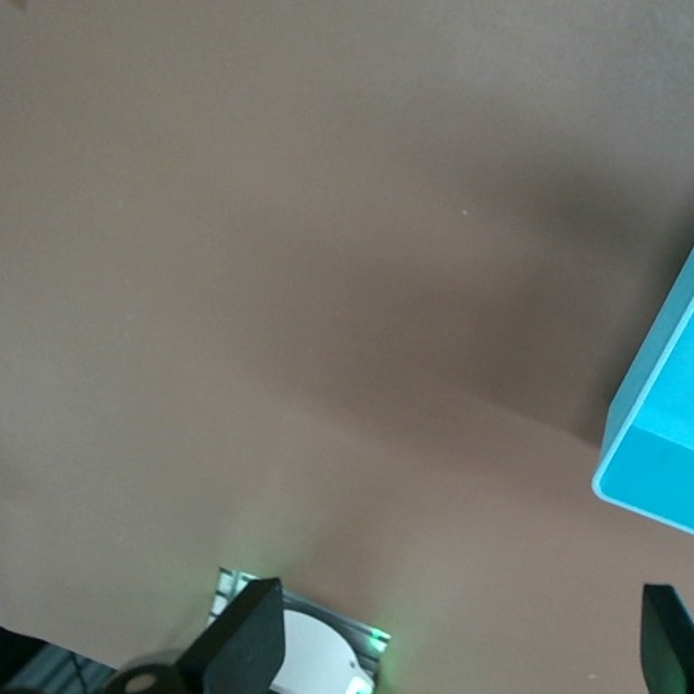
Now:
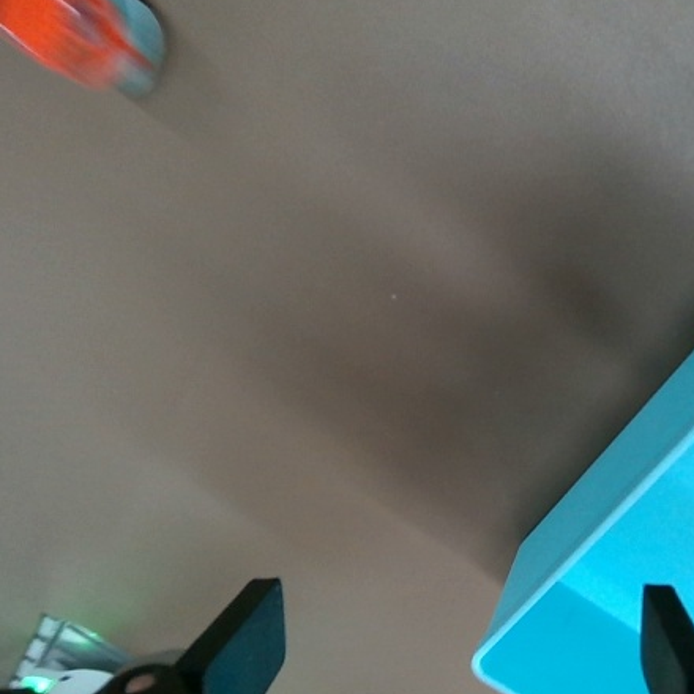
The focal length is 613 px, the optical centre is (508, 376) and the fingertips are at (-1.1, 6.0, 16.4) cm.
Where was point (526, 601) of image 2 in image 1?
[619, 431]
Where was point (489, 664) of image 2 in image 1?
[607, 486]
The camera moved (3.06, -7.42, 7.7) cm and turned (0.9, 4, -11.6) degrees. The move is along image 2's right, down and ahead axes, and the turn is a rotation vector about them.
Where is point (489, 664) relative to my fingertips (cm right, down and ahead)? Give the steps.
In image 1: (607, 486)
Lens distortion: small
Corrected for the turn = (607, 486) rotated by (-0.9, -4, 11.6) degrees = (539, 508)
Disparity in y = 508 - 664 = -156 px
Pixels from centre = 508 - 376 = 132 px
Depth = (focal length × move down - pixels from centre × move ahead) / disparity = (613 × (-7.42) - 132 × 7.7) / (-156) = (-4548.46 - 1016.4) / (-156) = -5564.86 / (-156) = 35.7 cm
Right of the camera ≈ -1.1 cm
Down from the camera ≈ 17.0 cm
From the fingertips = (right, down, depth) - fingertips = (-1.1, 17.0, 35.7) - (-1.1, 6.0, 16.4) = (0.0, 11.0, 19.3) cm
If I closed now, would that point be between the fingertips? no
